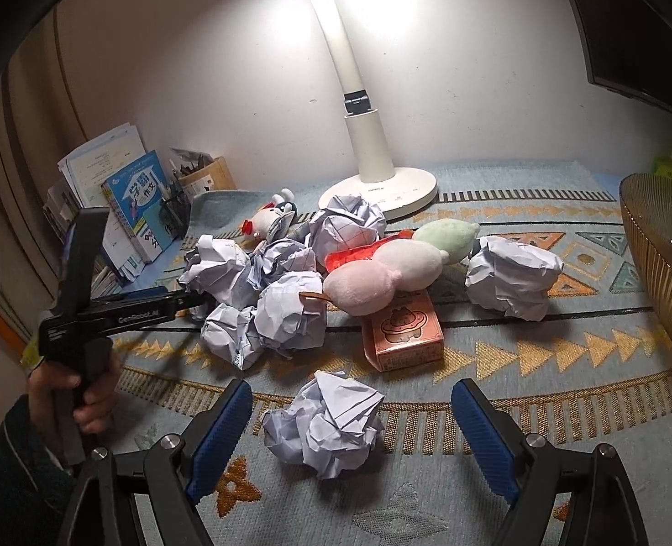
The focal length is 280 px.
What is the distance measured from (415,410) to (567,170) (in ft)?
1.394

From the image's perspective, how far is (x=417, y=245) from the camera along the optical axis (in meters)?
0.172

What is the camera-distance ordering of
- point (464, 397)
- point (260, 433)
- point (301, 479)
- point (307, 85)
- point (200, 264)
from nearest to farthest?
point (464, 397) → point (301, 479) → point (260, 433) → point (200, 264) → point (307, 85)

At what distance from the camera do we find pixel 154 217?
1.661ft

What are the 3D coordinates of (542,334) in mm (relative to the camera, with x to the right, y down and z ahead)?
(132, 36, 142)

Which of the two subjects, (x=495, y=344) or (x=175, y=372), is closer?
(x=495, y=344)

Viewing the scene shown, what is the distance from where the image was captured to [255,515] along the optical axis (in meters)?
0.106

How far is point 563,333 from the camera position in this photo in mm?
135

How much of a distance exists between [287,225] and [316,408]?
169 millimetres

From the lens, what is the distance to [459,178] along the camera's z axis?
1.175 feet

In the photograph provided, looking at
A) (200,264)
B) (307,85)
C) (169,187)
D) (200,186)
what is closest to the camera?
(200,264)

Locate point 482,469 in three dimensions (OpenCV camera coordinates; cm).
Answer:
(4.8, 6.3, 6.6)

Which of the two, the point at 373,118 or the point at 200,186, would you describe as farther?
the point at 200,186

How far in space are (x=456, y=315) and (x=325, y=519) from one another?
0.498ft

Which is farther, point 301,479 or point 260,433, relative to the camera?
point 260,433

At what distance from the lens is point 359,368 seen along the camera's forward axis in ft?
0.559

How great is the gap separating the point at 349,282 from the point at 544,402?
0.434 feet

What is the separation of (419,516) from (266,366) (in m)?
0.144

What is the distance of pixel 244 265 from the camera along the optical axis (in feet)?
0.752

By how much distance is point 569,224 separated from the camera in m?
0.216

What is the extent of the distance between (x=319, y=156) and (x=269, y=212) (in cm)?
16.5

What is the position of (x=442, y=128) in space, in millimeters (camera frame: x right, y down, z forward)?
(155, -223, 364)

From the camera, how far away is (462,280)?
0.203 m
